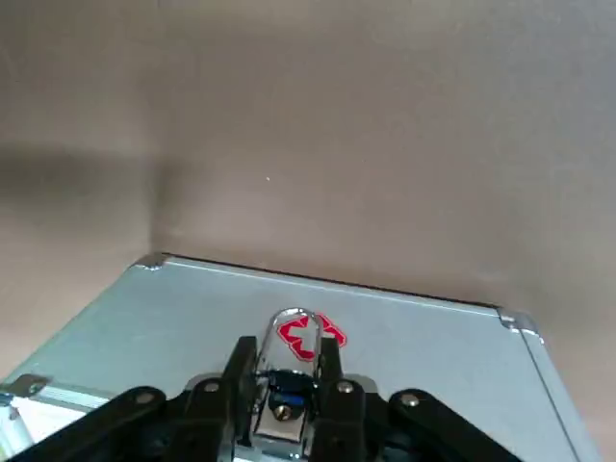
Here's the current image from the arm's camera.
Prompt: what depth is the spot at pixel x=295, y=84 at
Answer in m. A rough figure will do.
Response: Approximately 0.19 m.

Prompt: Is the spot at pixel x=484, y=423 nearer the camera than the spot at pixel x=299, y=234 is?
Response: Yes.

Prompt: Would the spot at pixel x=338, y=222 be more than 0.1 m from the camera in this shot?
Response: Yes.

